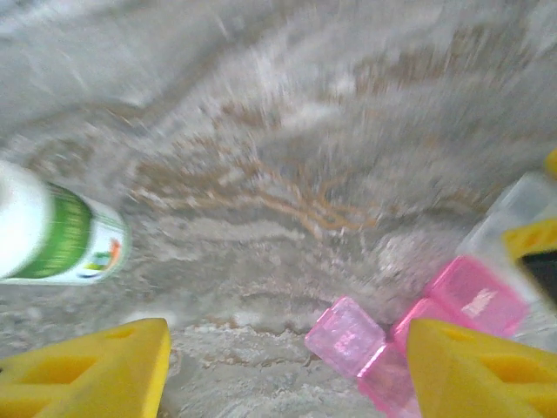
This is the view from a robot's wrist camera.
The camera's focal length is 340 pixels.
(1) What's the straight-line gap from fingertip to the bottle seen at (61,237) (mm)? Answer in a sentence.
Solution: From the end effector fingertips to the bottle seen at (61,237) it is 114 mm.
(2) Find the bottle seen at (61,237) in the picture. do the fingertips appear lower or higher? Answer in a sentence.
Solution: In the picture, the fingertips appear lower than the bottle seen at (61,237).
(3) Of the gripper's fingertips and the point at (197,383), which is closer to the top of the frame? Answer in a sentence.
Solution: The gripper's fingertips are nearer the top of the frame than the point at (197,383).
